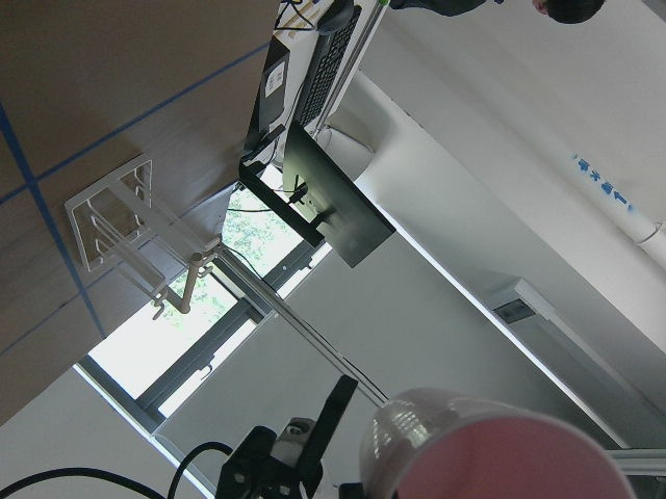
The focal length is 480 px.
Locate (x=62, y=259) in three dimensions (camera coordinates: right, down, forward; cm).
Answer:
(-41.4, 1.1, 73.9)

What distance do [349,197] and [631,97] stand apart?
1955 mm

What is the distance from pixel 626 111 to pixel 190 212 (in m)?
2.24

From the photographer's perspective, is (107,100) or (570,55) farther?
(570,55)

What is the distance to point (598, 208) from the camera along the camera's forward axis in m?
2.38

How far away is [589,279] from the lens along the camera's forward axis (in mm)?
2265

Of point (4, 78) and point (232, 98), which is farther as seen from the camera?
point (232, 98)

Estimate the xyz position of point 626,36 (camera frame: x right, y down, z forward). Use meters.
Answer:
(1.299, -0.955, 2.129)

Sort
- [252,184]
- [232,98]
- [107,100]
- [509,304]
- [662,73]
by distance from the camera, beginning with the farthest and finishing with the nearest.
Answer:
[509,304]
[662,73]
[252,184]
[232,98]
[107,100]

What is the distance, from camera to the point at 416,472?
256 millimetres

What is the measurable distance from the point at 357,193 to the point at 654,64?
6.280 ft

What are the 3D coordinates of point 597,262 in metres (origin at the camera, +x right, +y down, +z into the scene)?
(1.261, 0.049, 2.307)

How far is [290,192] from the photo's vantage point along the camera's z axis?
4.374ft

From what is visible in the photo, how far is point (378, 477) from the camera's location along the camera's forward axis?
0.763 ft

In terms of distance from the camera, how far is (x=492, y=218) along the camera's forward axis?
2385mm

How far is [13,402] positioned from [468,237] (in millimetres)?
2135

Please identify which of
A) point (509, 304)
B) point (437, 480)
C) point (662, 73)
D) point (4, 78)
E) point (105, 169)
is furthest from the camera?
point (509, 304)

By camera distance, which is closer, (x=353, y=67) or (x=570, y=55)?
(x=353, y=67)

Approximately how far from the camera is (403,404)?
27.8 centimetres

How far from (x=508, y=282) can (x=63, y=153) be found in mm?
2438

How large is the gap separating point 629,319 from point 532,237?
0.58m

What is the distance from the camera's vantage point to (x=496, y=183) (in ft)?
7.56

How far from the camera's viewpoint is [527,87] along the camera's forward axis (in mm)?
2495
